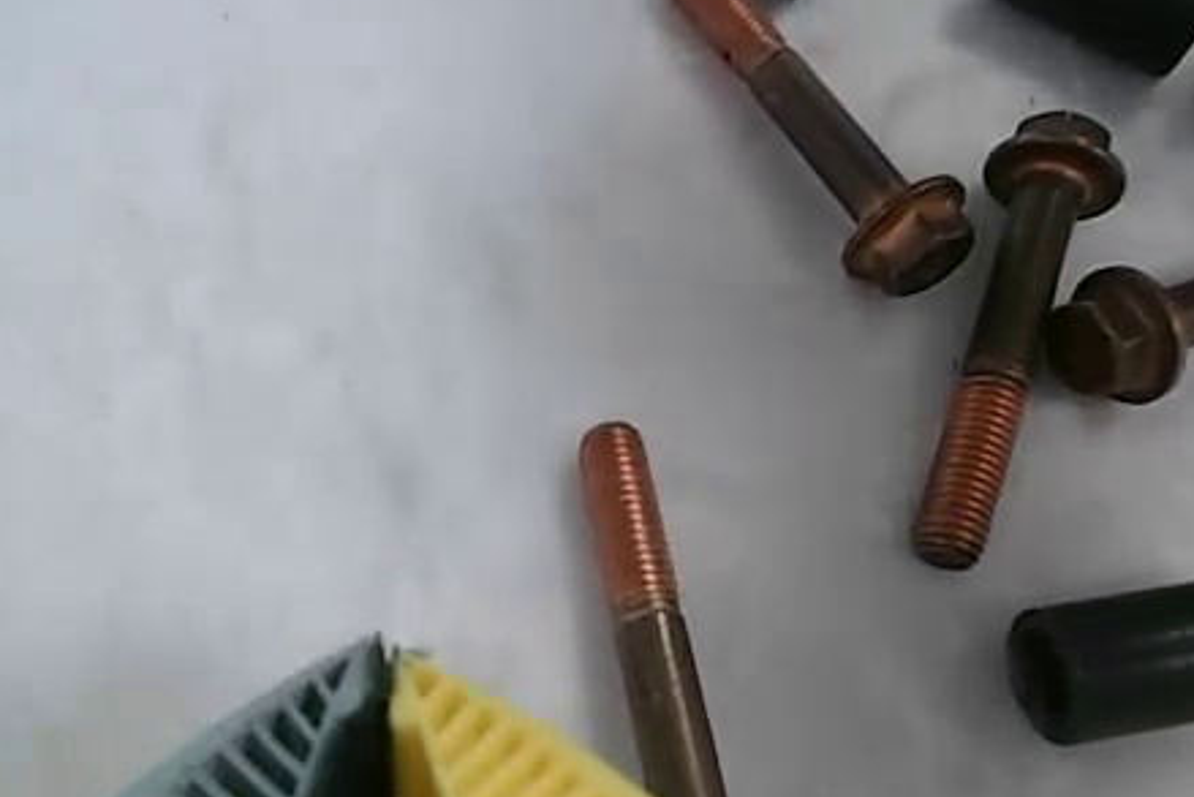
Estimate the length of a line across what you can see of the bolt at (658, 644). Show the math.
Physical size: about 1.0 cm
Edge pixels: (619, 654), (688, 638)
Size in pixels = sqrt((688 - 619)^2 + (654 - 638)^2) = 71 px
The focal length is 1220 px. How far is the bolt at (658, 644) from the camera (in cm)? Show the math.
Distance = focal length * physical size / size in pixels = 1220 * 1.0 / 71 = 17.2 cm
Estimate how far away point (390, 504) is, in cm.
19.4
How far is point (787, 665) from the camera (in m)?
0.176
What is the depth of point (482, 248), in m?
0.211
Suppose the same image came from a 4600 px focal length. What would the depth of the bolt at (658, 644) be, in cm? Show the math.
Distance = focal length * physical size / size in pixels = 4600 * 1.0 / 71 = 64.8 cm
